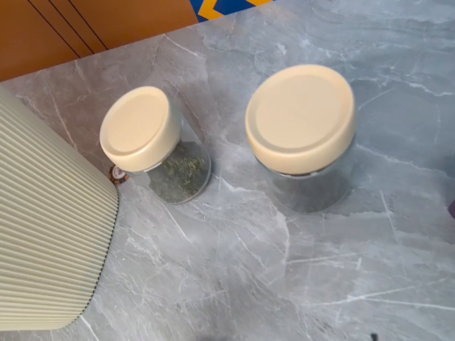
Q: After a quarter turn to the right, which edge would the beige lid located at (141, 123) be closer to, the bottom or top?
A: top
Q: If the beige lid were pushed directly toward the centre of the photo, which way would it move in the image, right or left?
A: right
